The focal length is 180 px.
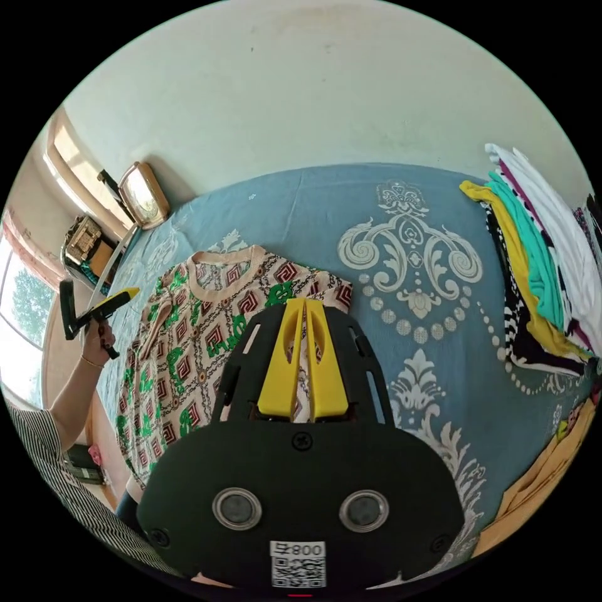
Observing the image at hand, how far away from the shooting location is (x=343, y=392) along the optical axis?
64 mm

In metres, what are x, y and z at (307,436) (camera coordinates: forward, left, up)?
(0.046, -0.002, -0.040)

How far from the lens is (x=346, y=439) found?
0.145 feet

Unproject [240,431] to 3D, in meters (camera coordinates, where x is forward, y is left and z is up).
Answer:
(0.045, 0.019, -0.039)

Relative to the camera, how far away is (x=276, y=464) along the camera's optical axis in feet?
0.12

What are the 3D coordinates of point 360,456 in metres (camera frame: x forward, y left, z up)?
(0.039, -0.017, -0.045)

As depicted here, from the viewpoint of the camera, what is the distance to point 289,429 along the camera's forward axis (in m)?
0.05

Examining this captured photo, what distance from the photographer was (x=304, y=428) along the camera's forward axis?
1.87 inches

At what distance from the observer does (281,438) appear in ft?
0.15

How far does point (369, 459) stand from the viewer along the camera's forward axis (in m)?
0.04

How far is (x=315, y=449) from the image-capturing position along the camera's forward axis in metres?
0.04

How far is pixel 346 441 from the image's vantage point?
0.143ft
